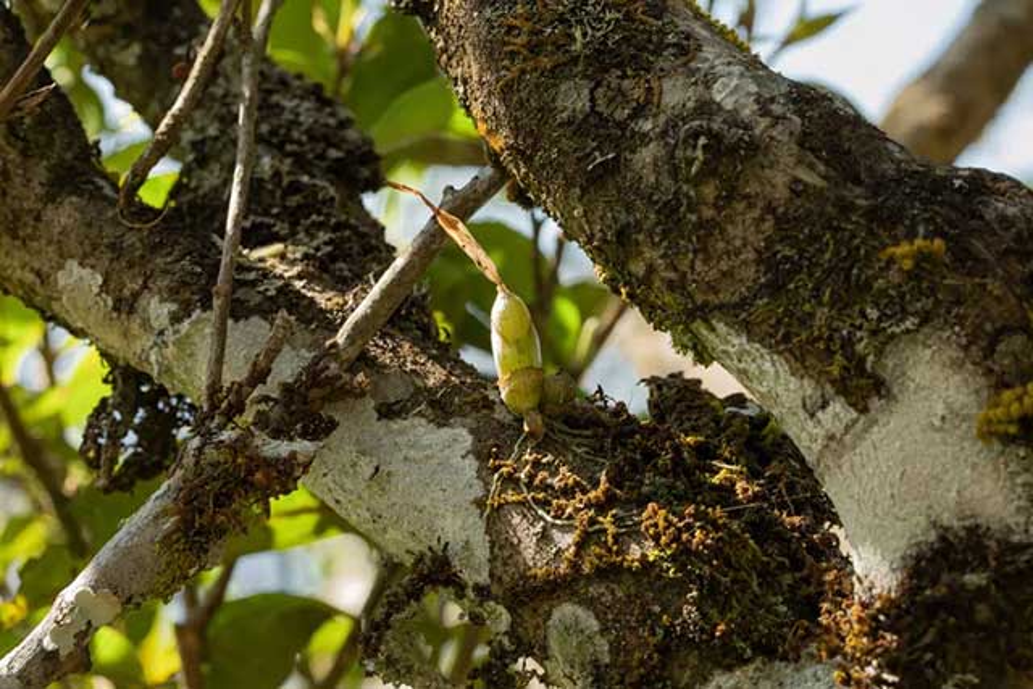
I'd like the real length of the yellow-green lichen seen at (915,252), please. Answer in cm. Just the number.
2.2
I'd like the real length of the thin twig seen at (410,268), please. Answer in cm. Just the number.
9.9
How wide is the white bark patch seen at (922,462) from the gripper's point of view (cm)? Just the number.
6.7
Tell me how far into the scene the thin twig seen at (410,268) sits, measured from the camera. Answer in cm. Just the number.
80.4
